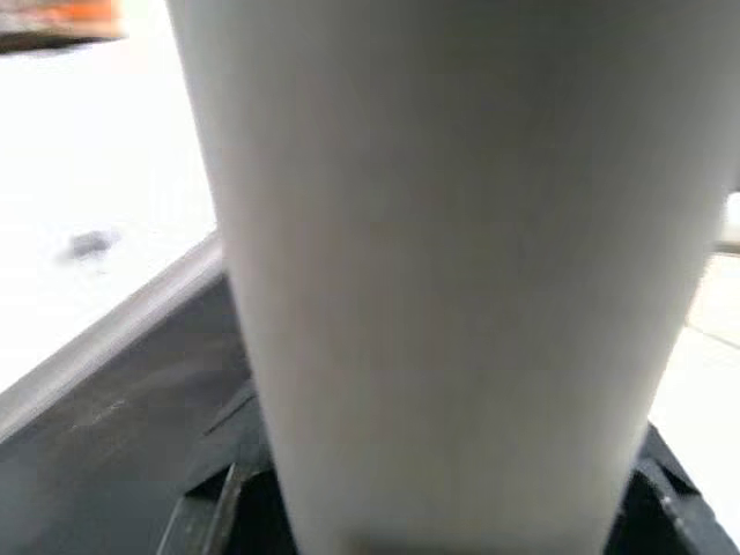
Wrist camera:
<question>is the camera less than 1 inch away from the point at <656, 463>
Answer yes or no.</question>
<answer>no</answer>
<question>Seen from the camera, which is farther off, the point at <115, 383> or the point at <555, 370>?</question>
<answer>point at <115, 383></answer>
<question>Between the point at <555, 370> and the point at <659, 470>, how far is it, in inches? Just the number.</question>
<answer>1.2</answer>
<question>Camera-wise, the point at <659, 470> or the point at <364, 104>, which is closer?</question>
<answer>point at <364, 104></answer>
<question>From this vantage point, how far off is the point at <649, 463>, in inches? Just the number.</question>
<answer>2.4</answer>
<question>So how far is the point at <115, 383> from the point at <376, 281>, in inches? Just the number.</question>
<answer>12.0</answer>
